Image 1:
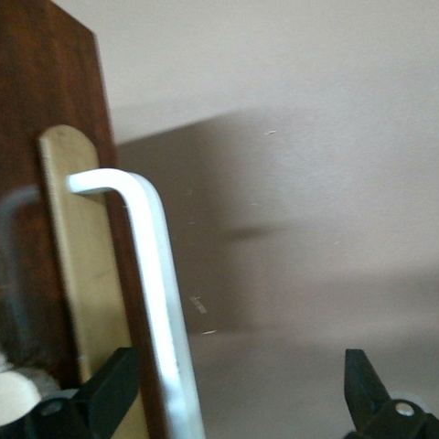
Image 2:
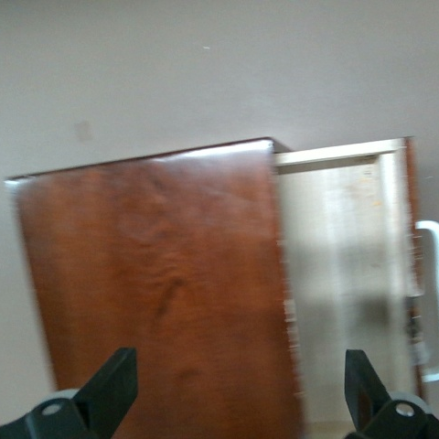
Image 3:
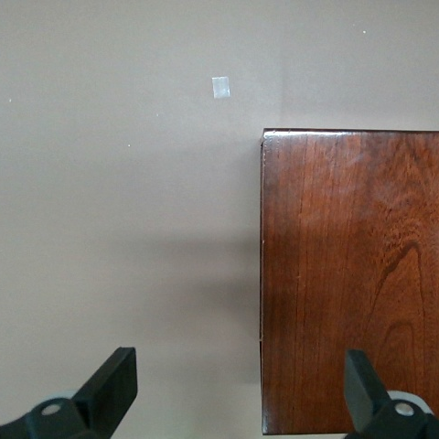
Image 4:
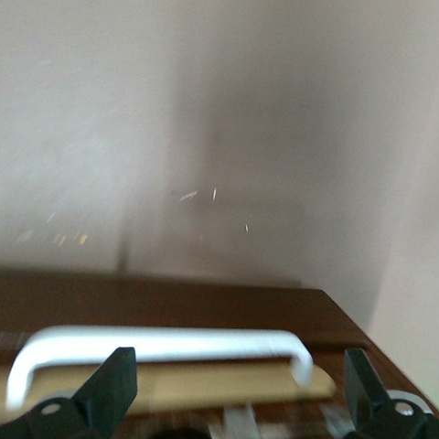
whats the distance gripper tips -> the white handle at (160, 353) Around 2.7 inches, I'd say.
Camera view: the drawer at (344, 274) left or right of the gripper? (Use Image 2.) That's right.
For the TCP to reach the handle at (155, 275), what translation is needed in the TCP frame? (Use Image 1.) Move 1.2 inches left, 1.7 inches up and 0.9 inches back.
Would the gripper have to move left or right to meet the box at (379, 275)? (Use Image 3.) From what I can see, right.
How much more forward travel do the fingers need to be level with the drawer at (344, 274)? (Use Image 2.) 8.8 inches or so.
